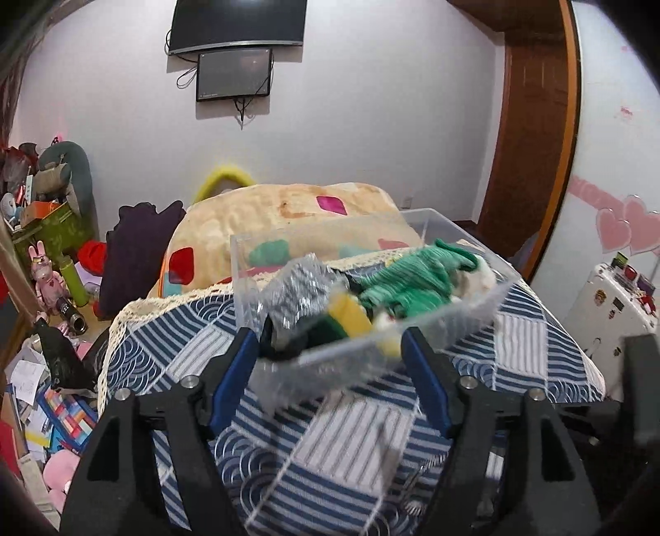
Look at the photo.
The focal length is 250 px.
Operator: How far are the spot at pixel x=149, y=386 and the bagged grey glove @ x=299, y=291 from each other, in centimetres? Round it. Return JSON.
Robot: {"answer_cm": 18}
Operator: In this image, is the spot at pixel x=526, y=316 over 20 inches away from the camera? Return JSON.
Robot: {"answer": false}
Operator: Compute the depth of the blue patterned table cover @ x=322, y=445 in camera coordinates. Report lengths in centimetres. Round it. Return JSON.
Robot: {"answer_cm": 16}
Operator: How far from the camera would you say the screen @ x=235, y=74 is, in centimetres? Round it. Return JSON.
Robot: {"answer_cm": 96}
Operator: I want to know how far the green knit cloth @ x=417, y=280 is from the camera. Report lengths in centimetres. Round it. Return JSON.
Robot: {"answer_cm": 20}
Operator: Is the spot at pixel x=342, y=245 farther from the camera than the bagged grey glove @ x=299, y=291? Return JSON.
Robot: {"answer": true}
